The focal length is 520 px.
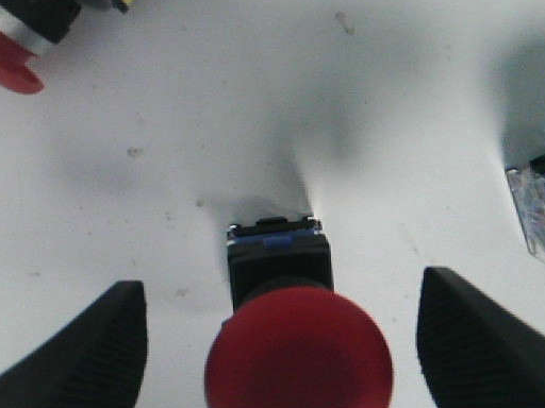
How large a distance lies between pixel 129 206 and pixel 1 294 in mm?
52

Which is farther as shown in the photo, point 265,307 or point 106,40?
point 106,40

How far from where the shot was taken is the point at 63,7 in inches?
5.66

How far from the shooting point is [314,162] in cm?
17.7

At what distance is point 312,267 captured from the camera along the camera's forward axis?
0.144 meters

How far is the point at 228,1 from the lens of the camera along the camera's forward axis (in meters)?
0.165

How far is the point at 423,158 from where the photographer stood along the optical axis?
178 millimetres

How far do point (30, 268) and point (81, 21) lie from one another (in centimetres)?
8.3

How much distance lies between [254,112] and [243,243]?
0.047 meters

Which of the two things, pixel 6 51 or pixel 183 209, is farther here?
pixel 183 209

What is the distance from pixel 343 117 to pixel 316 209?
0.033m

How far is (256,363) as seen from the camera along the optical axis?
0.353 ft

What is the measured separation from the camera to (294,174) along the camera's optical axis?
0.178 m

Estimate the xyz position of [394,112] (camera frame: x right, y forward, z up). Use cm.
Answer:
(4.1, 17.4, 3.1)

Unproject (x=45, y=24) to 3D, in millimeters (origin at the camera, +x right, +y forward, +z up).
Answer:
(-61, 142, 48)

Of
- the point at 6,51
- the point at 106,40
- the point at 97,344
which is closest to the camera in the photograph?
the point at 97,344

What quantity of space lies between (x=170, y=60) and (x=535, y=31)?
0.122 meters

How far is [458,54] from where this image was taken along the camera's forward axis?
0.171m

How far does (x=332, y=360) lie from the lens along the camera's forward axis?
108 millimetres

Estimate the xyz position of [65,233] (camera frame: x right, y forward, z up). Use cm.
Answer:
(-6.9, 18.0, -0.9)

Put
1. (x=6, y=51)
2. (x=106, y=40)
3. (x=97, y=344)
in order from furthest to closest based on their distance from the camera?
(x=106, y=40) → (x=6, y=51) → (x=97, y=344)

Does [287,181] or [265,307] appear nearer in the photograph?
[265,307]

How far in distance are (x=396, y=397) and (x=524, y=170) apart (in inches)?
3.69
